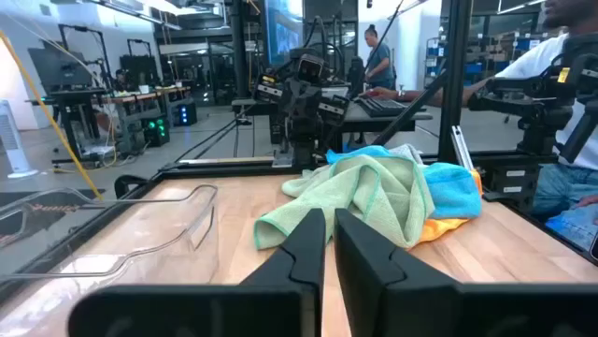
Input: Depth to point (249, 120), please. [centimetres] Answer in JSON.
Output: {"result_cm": 134.6}
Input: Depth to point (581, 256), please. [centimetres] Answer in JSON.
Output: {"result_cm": 39.2}
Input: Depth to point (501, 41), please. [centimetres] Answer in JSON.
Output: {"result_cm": 458.1}
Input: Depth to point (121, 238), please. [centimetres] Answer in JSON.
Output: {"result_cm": 49.5}
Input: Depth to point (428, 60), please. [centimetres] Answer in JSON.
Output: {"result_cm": 460.9}
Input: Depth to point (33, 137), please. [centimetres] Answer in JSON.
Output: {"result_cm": 420.8}
